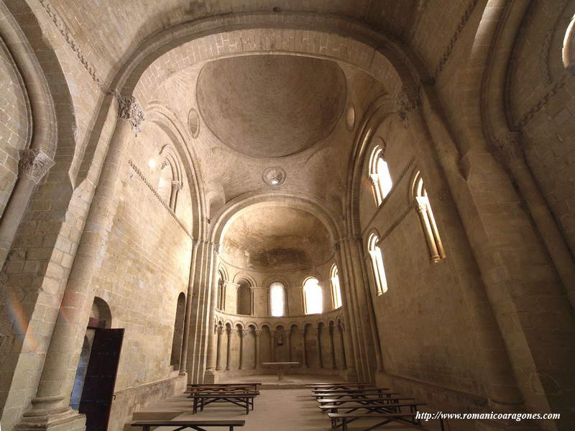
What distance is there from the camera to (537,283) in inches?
183

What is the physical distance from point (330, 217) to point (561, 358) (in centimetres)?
1252

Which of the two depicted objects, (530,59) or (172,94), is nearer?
(530,59)

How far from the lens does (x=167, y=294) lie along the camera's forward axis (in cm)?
1127

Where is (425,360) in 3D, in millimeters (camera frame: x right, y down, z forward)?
(4033, 4264, 8414)

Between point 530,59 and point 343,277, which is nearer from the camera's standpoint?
point 530,59

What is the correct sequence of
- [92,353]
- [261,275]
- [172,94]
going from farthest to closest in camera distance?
1. [261,275]
2. [172,94]
3. [92,353]

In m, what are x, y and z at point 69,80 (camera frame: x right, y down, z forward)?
(-4.47, -2.76, 5.88)

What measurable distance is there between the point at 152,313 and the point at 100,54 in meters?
7.76

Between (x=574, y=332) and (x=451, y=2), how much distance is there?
7.01 m

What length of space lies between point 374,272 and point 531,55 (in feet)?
31.6

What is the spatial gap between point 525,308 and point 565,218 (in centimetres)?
159

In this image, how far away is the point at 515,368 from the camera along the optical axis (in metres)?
4.64

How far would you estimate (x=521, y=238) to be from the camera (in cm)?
495

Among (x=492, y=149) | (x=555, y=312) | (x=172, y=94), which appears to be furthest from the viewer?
(x=172, y=94)

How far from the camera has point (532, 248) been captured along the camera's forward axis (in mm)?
4863

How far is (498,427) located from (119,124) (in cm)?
946

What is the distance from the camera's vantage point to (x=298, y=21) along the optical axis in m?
8.96

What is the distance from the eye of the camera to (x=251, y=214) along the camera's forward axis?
20.7 meters

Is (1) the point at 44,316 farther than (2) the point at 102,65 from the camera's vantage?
No

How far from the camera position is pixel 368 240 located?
44.6ft

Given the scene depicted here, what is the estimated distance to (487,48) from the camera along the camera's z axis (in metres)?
5.76

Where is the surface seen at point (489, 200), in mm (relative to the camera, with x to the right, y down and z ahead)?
(3680, -269, 5242)
